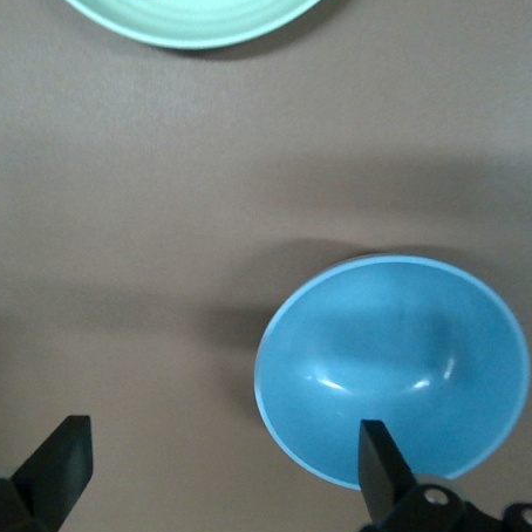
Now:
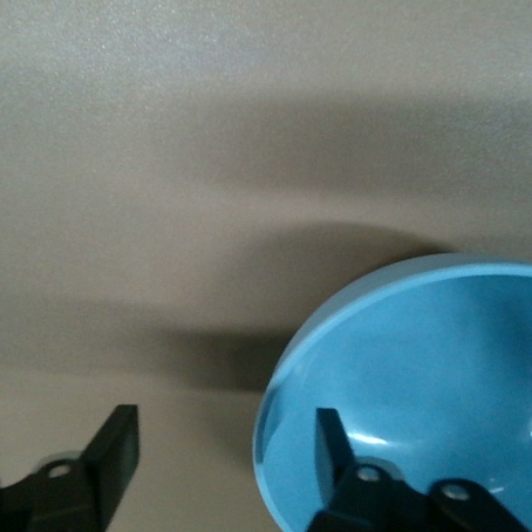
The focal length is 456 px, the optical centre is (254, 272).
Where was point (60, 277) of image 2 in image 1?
[126, 279]
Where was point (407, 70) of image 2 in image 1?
[350, 139]
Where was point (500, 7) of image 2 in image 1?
[405, 100]
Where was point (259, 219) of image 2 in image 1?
[260, 237]
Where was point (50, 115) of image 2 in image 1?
[125, 173]
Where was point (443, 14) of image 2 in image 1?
[370, 105]
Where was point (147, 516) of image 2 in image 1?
[183, 464]
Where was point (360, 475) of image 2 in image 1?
on the gripper
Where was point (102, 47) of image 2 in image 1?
[159, 131]
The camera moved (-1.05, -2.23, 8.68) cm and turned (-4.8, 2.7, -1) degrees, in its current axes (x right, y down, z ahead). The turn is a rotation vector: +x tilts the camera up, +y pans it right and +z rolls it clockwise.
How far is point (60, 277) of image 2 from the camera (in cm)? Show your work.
In image 1: (126, 279)
Lens distortion: small
With the camera's turn undone = (126, 279) rotated by (4.8, -2.7, 1) degrees = (102, 238)
Parallax in x = 102 - 60 = 42 px
Pixels from centre = 102 - 254 = -152 px
Depth = (focal length · move right - pixels from centre · move ahead) / parallax = (456 · (-1.05) - (-152) · 8.68) / 42 = (-478.8 - (-1319.36)) / 42 = 840.56 / 42 = 20.0 cm
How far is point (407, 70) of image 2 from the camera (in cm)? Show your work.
In image 1: (350, 139)
Lens distortion: small
With the camera's turn undone = (350, 139) rotated by (4.8, -2.7, 1) degrees = (333, 99)
Parallax in x = 333 - 407 = -74 px
Pixels from centre = 333 - 254 = 79 px
Depth = (focal length · move right - pixels from centre · move ahead) / parallax = (456 · (-1.05) - 79 · 8.68) / (-74) = (-478.8 - 685.72) / (-74) = -1164.52 / (-74) = 15.7 cm
